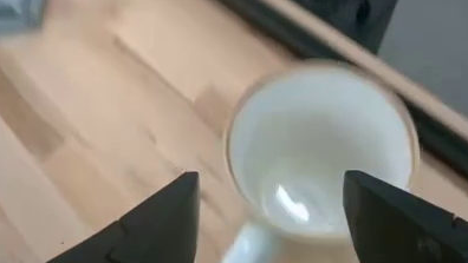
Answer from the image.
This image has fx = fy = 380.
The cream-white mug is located 9.9 centimeters from the end effector's fingertips.
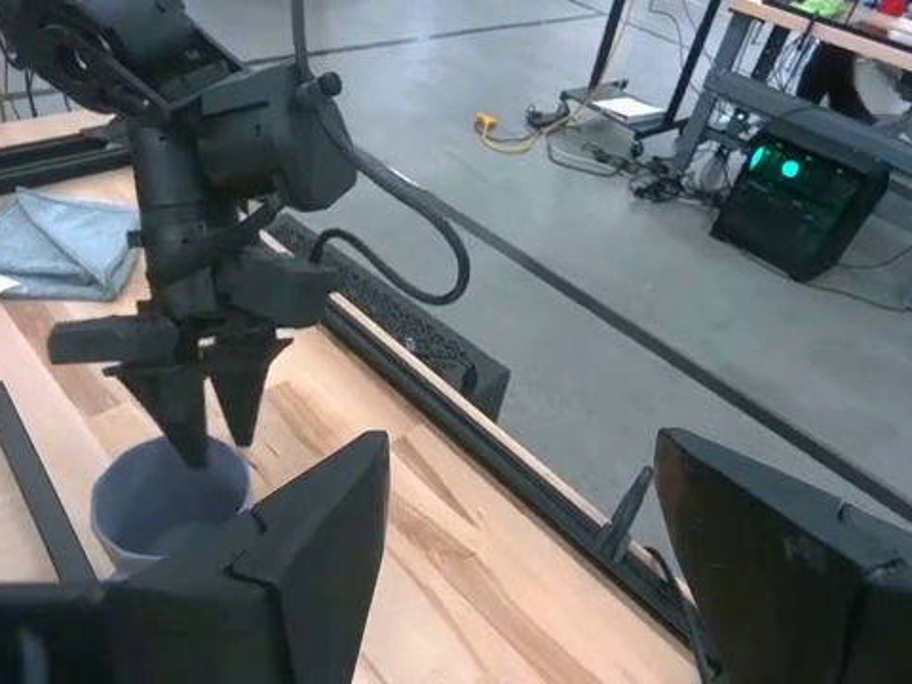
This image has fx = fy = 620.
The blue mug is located 37.2 centimeters from the end effector's fingertips.
